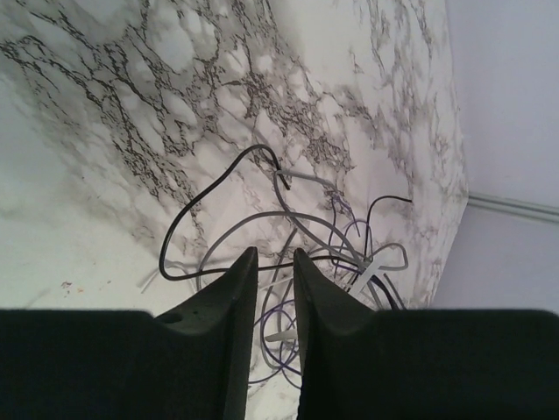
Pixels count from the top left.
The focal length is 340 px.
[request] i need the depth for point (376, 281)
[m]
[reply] 0.480 meters
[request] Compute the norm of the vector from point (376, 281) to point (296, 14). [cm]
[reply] 36.1 centimeters
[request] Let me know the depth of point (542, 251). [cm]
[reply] 81.3 centimeters
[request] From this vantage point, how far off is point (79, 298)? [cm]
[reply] 16.6 centimeters
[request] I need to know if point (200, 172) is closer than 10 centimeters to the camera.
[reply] no
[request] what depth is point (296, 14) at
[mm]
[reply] 237 millimeters
